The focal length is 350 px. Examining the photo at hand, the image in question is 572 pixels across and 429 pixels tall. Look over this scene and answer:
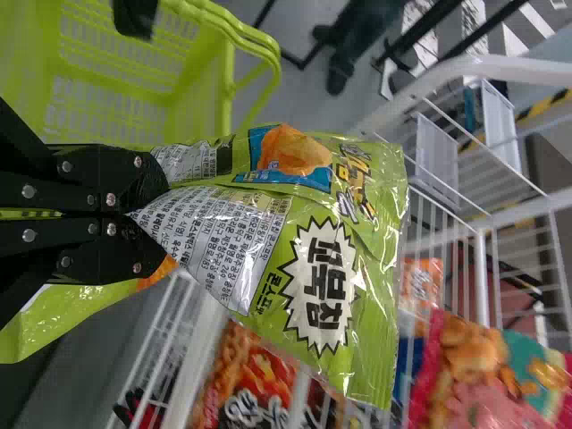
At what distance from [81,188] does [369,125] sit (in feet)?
1.134

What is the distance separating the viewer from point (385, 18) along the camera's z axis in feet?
5.597

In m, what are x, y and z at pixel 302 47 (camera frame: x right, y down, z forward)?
(0.069, -0.904, 1.922)

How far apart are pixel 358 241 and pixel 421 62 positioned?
2.865 metres

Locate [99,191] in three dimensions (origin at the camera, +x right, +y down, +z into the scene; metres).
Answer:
(-0.071, -0.008, 0.130)

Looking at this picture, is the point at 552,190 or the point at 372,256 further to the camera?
the point at 552,190

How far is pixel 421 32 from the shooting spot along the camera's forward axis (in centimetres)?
216.4

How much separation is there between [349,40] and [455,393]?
73.98 inches

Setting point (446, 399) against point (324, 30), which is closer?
point (446, 399)

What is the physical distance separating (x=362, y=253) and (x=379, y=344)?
0.039 meters

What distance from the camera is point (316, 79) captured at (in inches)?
76.19

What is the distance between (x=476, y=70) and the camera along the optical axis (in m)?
0.320

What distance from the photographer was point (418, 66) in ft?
8.407

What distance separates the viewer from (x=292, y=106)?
1.779 meters

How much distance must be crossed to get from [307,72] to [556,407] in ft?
6.127

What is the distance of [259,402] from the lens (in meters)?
0.437

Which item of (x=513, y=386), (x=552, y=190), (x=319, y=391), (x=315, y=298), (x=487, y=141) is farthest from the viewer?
(x=487, y=141)

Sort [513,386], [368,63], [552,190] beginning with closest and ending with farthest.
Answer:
[513,386] → [552,190] → [368,63]

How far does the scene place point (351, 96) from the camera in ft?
6.722

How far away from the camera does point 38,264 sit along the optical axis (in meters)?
0.110

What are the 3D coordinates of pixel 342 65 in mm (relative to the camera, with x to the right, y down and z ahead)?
(298, -831, 1981)

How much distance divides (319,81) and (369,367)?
196.4cm

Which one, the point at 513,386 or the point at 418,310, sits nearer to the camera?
the point at 513,386
